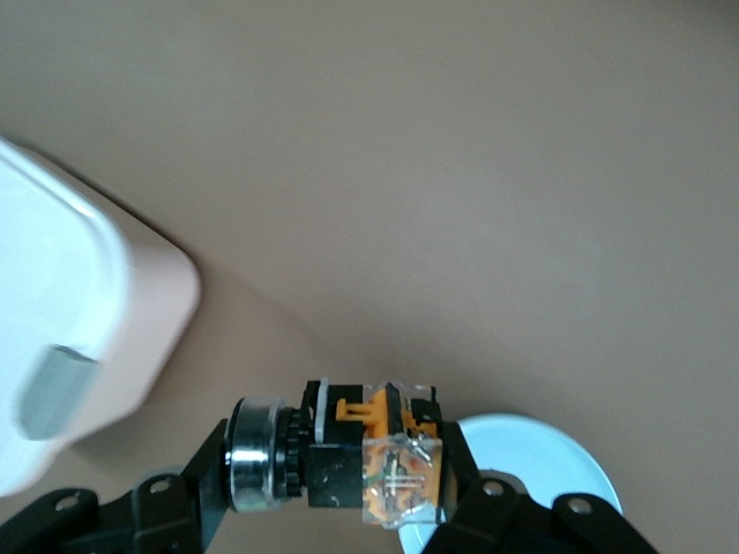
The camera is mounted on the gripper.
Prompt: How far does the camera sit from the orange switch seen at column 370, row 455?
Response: Approx. 13.0 centimetres

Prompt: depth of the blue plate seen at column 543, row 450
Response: Approx. 38.7 centimetres

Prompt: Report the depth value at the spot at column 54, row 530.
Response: Approx. 9.6 centimetres

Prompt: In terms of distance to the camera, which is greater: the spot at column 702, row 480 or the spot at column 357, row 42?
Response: The spot at column 357, row 42

